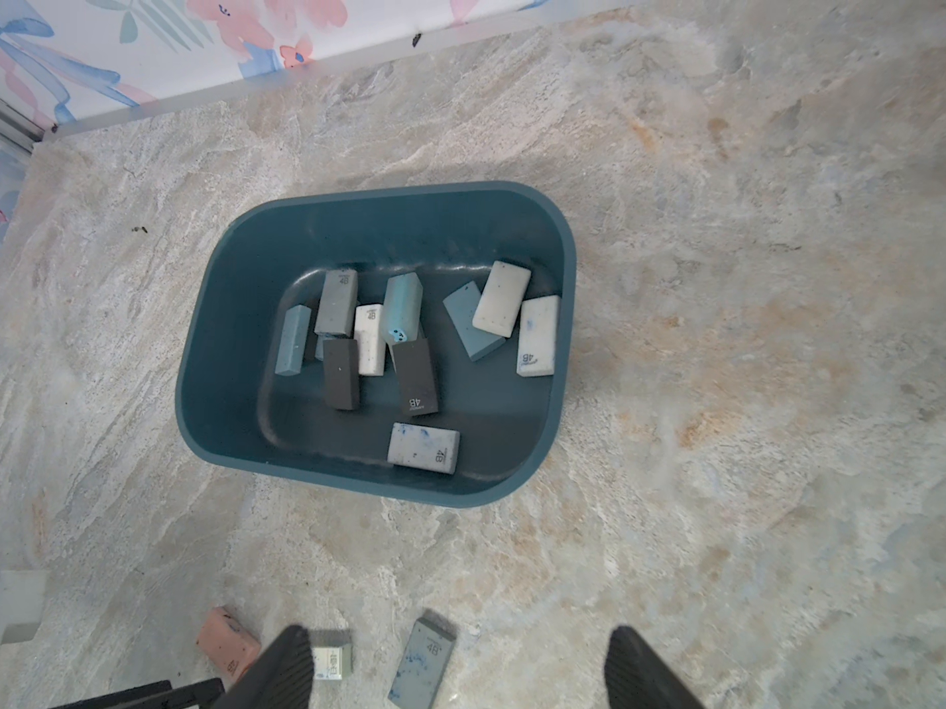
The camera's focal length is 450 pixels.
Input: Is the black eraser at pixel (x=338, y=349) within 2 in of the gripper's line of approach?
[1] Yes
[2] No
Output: 2
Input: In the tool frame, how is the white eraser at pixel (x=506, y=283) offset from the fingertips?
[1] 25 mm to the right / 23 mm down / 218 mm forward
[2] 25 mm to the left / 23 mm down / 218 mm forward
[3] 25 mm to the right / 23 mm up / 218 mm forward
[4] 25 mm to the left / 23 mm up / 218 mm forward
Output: 3
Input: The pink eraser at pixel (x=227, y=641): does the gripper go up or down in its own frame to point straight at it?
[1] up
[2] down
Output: 2
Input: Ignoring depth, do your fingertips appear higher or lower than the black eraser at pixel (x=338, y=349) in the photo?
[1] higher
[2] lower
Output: 2
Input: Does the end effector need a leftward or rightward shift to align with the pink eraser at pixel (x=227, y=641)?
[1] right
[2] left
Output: 2
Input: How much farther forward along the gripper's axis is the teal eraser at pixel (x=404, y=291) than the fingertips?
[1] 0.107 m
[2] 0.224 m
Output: 2
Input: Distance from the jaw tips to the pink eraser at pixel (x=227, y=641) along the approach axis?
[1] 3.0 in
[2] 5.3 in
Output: 2
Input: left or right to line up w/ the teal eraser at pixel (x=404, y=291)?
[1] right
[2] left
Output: 2
